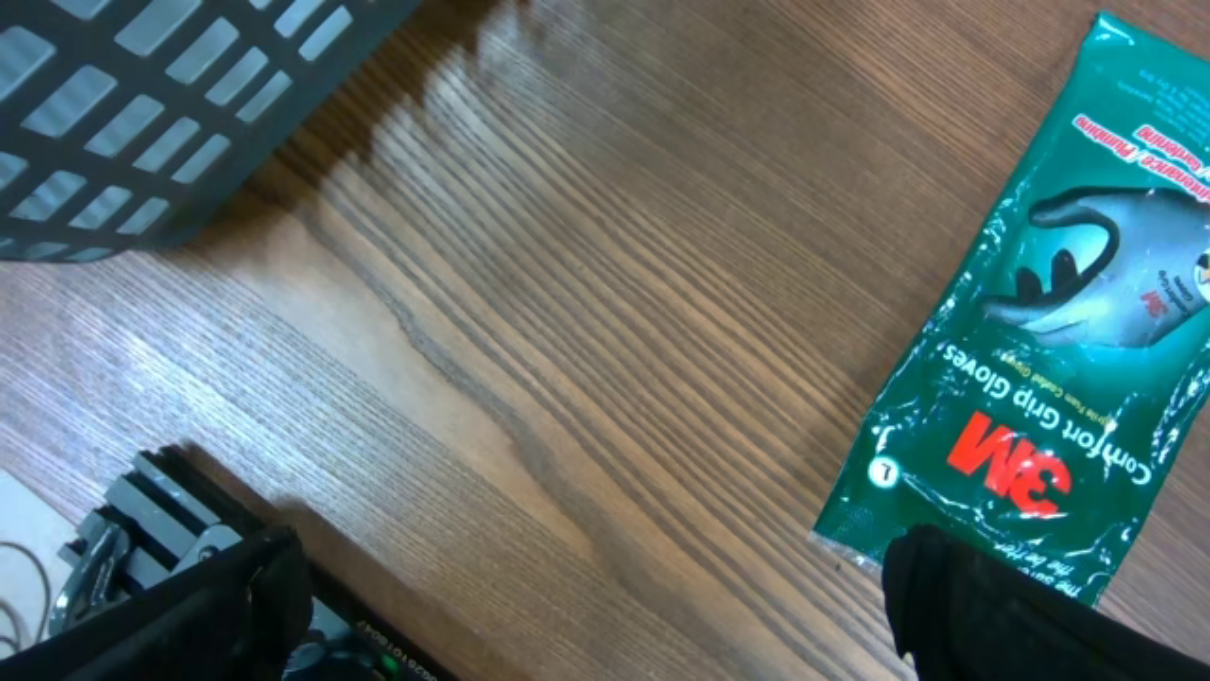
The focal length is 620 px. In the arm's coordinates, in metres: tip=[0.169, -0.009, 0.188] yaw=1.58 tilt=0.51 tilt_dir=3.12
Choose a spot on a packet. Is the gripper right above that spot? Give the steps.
Packet: pixel (1027, 424)
Going straight down, the gripper lands at: (597, 433)
Gap right in the picture ≈ 0.202 m
Gap up in the picture ≈ 0.007 m
Picture right, in the arm's axes = (cos(yaw), sin(yaw)) = (cos(1.58), sin(1.58)) = (-0.009, 1.000)
Picture up, in the arm's axes = (-sin(yaw), cos(yaw)) = (-1.000, -0.009)
Move = gap right × picture right + gap up × picture up = 0.202 × (-0.009, 1.000) + 0.007 × (-1.000, -0.009) = (-0.009, 0.202) m
Goal = tip + move = (0.169, -0.009) + (-0.009, 0.202) = (0.160, 0.193) m
Distance to move = √((-0.009)² + 0.202²) = 0.202 m
Lined up (within 0.02 m)? 0.202 ≥ 0.02, so no
